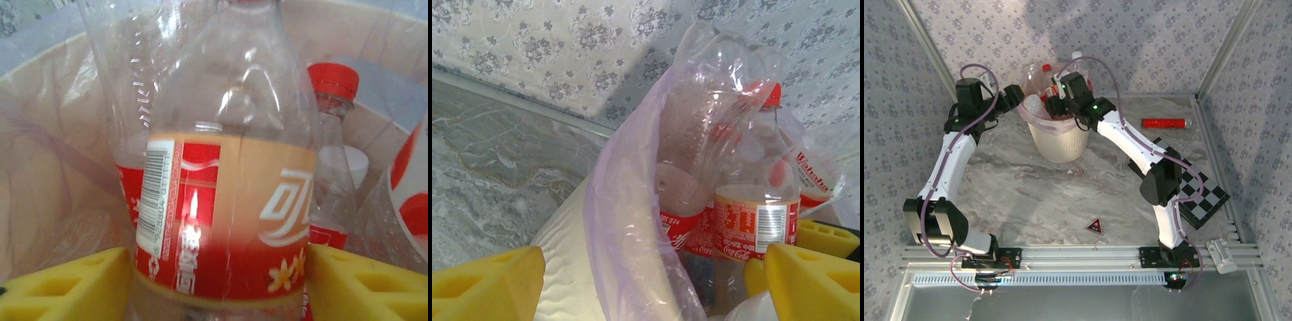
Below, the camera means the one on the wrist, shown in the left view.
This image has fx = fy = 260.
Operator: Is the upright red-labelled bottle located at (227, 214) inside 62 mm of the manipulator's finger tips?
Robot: Yes.
